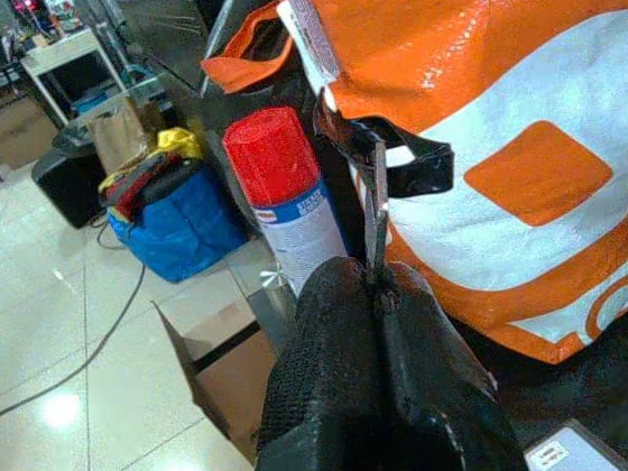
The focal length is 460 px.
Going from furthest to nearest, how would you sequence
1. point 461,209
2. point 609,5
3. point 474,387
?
point 461,209, point 609,5, point 474,387

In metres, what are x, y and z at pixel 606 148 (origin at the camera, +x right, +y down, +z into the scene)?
(0.153, -0.046, 0.234)

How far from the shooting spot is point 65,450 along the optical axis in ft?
3.307

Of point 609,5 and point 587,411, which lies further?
point 587,411

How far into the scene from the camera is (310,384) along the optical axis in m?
0.060

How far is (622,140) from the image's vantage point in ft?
0.756

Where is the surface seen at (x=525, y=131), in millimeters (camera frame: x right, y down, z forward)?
(110, -54, 234)

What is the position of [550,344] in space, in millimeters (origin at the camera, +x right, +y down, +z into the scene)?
(165, 76, 310)

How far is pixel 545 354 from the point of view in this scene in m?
0.311

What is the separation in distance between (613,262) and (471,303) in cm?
9.0

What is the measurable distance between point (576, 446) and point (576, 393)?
44 mm

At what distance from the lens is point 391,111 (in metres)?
0.255

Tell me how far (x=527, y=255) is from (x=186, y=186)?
1.074 meters

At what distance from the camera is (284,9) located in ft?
0.685

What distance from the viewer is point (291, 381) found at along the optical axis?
0.063 meters

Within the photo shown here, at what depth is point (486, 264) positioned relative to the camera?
283 mm

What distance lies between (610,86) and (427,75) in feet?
0.295

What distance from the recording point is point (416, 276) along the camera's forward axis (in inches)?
3.43

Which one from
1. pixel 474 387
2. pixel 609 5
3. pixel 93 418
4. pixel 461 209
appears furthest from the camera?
pixel 93 418

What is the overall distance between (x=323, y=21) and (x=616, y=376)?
0.301 metres

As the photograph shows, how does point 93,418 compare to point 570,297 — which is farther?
point 93,418

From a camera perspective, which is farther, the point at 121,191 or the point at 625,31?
the point at 121,191

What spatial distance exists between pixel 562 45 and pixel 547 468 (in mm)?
239
